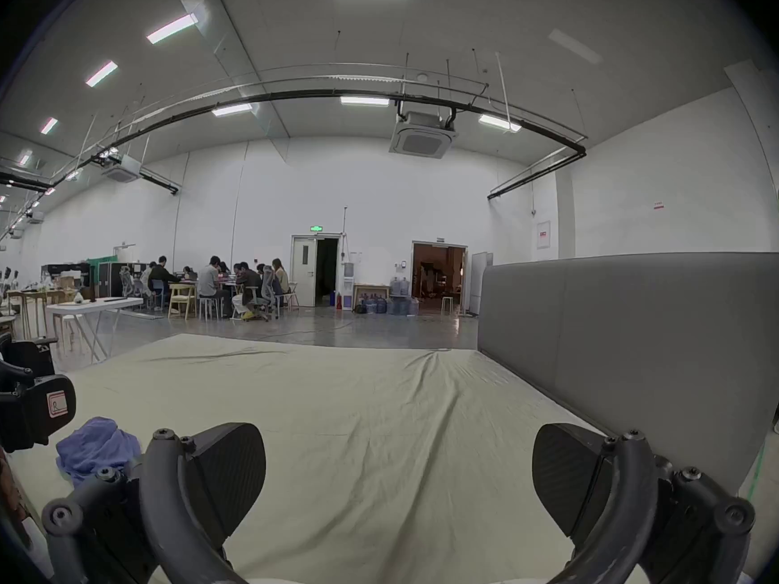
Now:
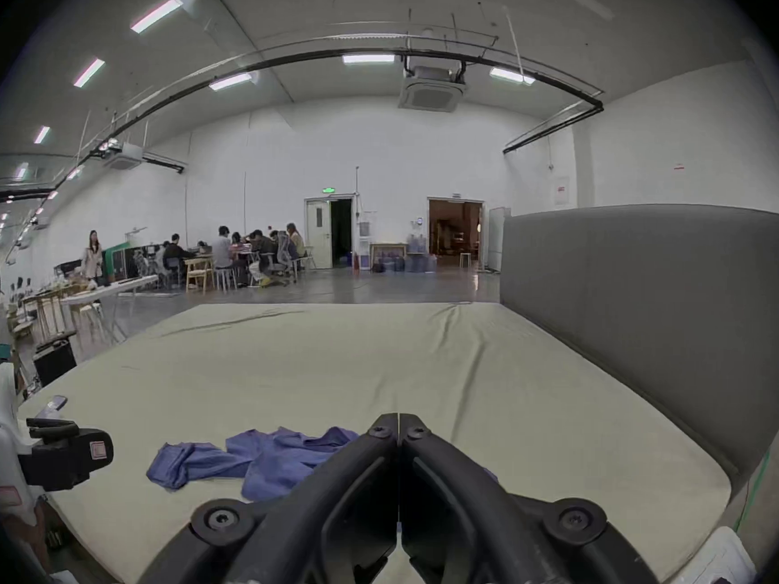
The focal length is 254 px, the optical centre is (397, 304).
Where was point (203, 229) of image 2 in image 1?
[190, 253]
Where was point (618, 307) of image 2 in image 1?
[590, 356]
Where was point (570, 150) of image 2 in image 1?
[552, 196]
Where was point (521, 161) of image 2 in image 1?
[505, 207]
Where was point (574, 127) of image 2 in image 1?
[557, 173]
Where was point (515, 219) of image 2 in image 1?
[492, 269]
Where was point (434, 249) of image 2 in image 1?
[417, 292]
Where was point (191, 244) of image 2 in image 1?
[177, 268]
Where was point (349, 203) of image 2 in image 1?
[335, 243]
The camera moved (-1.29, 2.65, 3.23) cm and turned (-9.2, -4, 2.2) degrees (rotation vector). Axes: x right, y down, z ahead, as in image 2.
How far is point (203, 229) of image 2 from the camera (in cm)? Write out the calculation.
Same point in image 1: (190, 253)
Lens distortion: too large to triangulate
Depth ≈ 639.3 cm
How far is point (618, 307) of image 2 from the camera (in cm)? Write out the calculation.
Same point in image 1: (590, 356)
Lens distortion: too large to triangulate
Depth ≈ 54.9 cm
